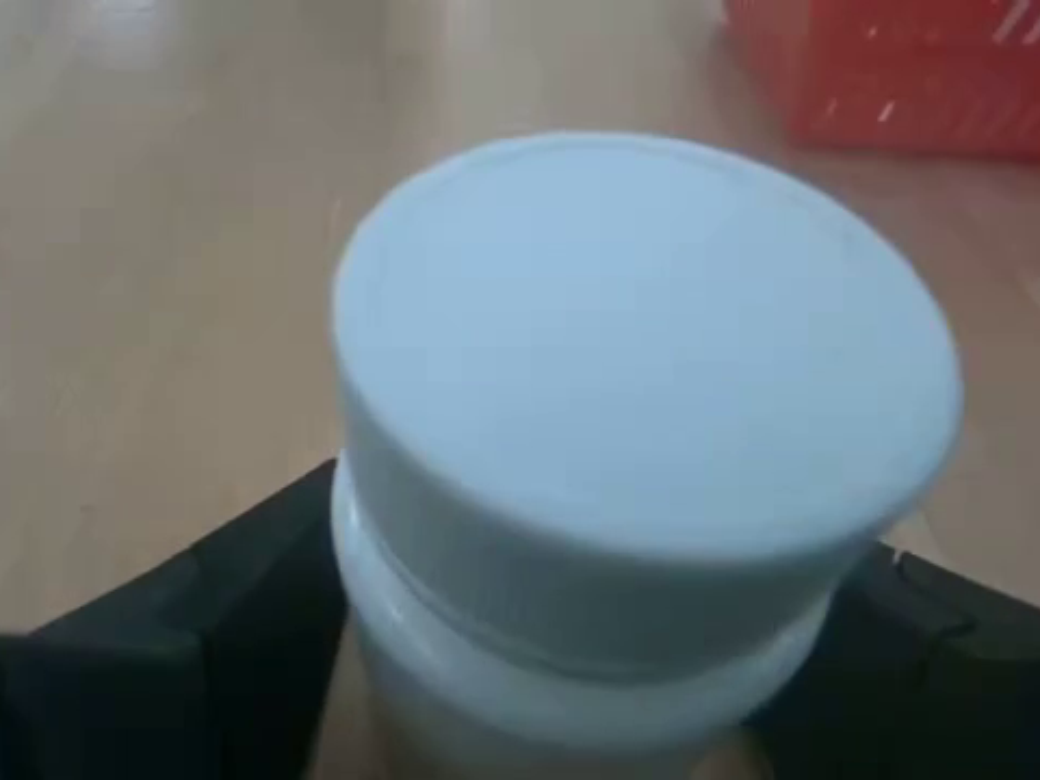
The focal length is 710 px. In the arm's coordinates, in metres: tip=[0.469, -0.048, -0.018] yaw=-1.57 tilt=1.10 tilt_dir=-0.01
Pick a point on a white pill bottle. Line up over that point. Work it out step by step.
White pill bottle: at (651, 382)
Going straight down, the gripper lands at: (527, 512)
Offset right in the image ~ 0.003 m
Offset up in the image ~ -0.023 m (measured in the arm's xy plane; from this camera angle, the point appears above the landing spot)
Image right, in the arm's axes = (cos(yaw), sin(yaw)) = (cos(-1.57), sin(-1.57)) = (0.001, -1.000)
Image up, in the arm's axes = (-sin(yaw), cos(yaw)) = (1.000, 0.001)
Move = offset right * image right + offset up * image up = 0.003 * (0.001, -1.000) + (-0.023) * (1.000, 0.001) = (-0.023, -0.003) m
New position = tip + move = (0.469, -0.048) + (-0.023, -0.003) = (0.446, -0.051) m
Length of the move = sqrt((-0.023)**2 + (-0.003)**2) = 0.023 m
Lined up already (within 0.02 m)? 0.023 >= 0.02, so no
